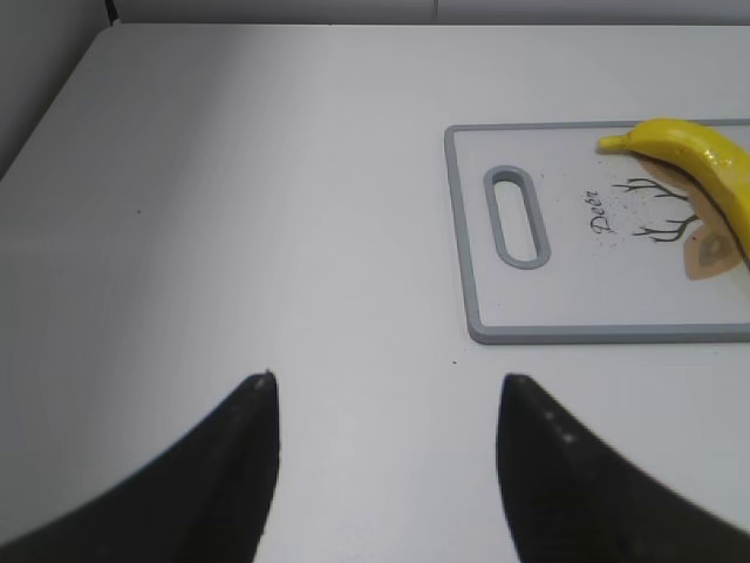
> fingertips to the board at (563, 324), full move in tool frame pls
Right 12.1 cm, down 10.1 cm, forward 25.0 cm
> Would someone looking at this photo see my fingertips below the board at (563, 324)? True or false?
True
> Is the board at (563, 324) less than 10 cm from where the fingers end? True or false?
False
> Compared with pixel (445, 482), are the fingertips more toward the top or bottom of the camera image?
Top
